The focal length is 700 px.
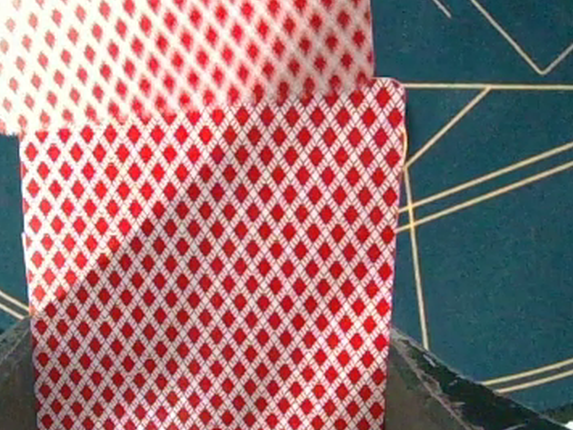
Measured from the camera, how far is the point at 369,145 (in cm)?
11.2

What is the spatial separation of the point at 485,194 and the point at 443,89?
45 mm

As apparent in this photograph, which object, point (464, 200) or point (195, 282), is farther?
point (464, 200)

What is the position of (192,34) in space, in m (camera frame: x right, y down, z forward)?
(-0.015, -0.028, 0.107)

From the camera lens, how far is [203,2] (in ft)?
0.347

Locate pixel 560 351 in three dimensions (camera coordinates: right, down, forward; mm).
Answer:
(112, 57, 295)

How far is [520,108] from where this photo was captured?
0.289 meters

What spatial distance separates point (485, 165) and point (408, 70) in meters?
0.049

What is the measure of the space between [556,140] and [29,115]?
233 mm

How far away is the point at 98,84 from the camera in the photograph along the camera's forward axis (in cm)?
10.9

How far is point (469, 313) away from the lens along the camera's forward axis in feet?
0.963

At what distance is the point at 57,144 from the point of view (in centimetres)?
11.2

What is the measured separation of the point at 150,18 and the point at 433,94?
0.648ft

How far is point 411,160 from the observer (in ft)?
0.946

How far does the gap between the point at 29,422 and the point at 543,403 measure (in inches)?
9.45

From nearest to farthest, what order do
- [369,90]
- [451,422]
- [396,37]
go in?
[451,422] → [369,90] → [396,37]

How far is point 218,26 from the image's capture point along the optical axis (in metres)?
0.107

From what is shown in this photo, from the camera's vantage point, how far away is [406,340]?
0.405ft

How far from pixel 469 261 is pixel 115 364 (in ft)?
0.664

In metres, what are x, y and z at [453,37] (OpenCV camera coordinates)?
(0.065, -0.070, 0.285)

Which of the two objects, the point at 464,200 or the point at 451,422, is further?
the point at 464,200

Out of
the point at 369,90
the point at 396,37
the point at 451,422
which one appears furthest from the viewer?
the point at 396,37

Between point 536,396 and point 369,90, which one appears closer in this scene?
point 369,90
